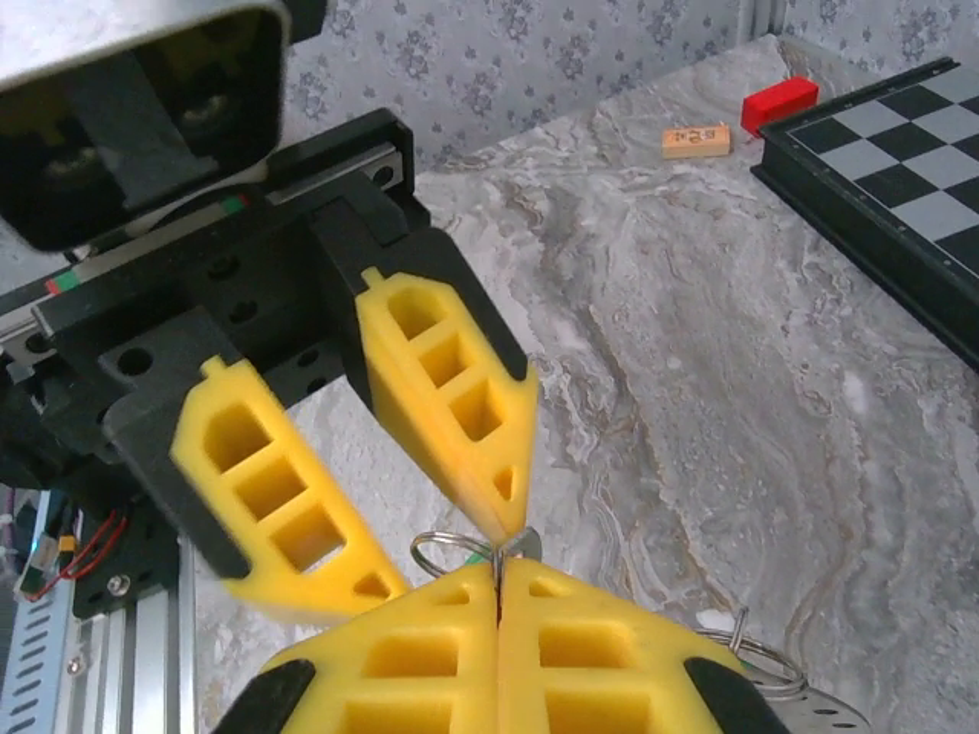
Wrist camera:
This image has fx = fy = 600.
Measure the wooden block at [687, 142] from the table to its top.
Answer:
1.6cm
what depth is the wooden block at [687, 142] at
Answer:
56.0cm
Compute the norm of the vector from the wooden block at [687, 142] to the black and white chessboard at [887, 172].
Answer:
17.6cm
